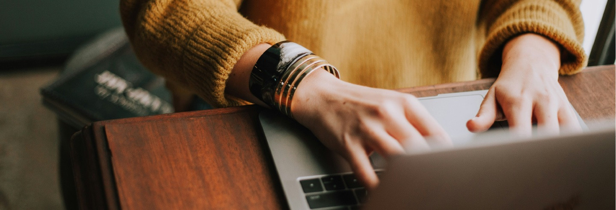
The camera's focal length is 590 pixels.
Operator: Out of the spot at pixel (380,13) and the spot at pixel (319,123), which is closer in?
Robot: The spot at pixel (319,123)
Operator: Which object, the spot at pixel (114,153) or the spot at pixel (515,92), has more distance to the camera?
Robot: The spot at pixel (515,92)
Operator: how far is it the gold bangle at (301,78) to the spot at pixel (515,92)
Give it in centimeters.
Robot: 19.6 cm
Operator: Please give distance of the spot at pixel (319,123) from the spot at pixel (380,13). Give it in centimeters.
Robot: 26.9 cm
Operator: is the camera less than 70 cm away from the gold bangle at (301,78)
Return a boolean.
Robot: True
